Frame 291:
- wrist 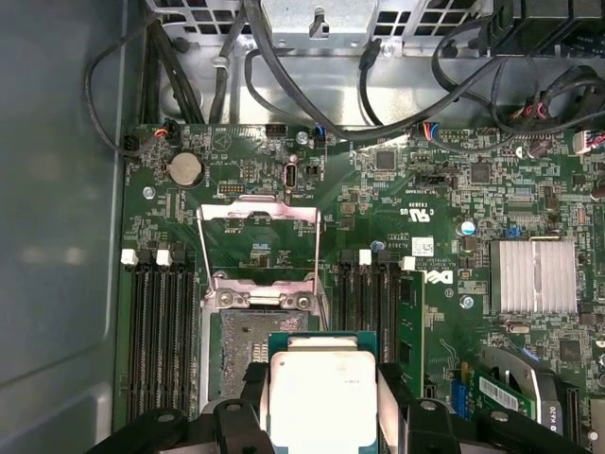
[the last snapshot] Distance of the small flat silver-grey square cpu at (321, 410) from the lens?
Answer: approximately 15 cm
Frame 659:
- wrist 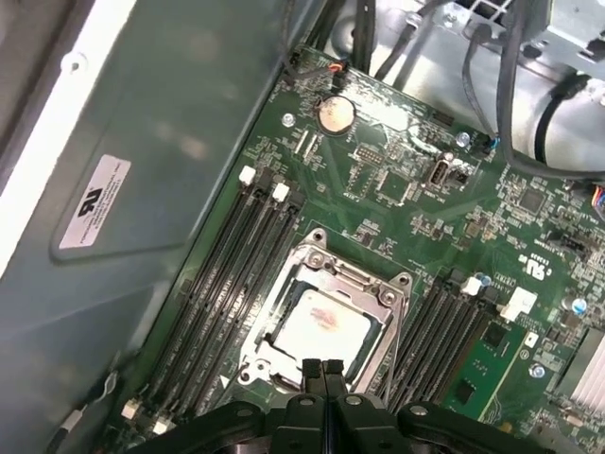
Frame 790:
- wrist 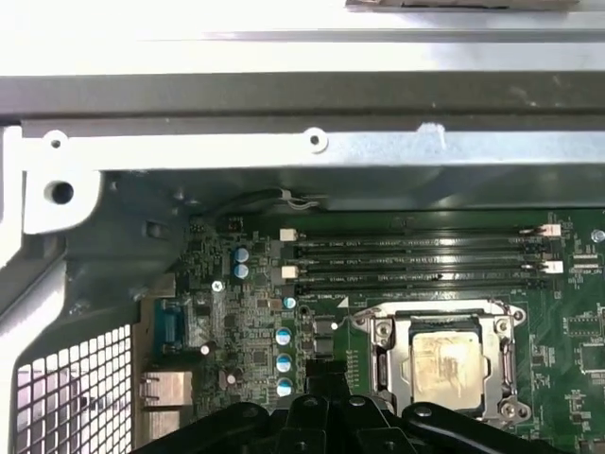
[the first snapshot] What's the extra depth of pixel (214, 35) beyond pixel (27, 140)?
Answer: approximately 9 cm
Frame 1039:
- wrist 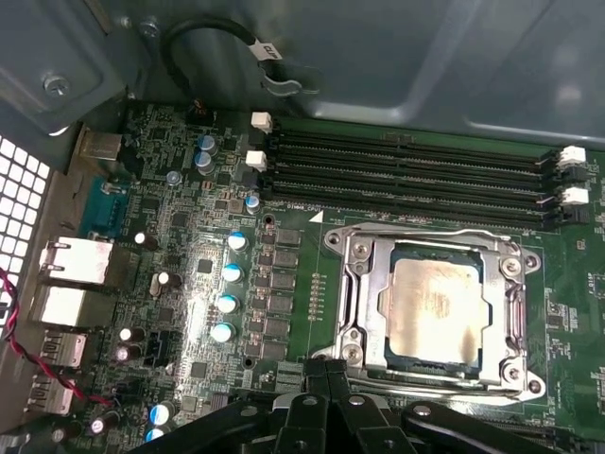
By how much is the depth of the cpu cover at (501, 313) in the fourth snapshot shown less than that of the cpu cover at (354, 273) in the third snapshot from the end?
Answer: 5 cm
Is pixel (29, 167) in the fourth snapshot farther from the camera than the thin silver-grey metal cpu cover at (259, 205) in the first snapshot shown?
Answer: no
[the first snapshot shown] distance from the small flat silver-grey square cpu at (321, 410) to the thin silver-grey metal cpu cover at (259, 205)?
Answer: approximately 12 cm
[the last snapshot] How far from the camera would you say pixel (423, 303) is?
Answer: approximately 16 cm
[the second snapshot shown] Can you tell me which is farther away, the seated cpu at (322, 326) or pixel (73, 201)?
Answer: the seated cpu at (322, 326)
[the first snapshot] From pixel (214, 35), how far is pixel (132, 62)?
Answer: approximately 6 cm
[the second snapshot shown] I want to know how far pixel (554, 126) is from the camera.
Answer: approximately 22 cm
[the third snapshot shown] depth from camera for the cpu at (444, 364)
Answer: approximately 21 cm
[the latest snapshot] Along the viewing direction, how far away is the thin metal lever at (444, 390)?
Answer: approximately 16 cm
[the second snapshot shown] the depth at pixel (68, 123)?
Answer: approximately 7 cm
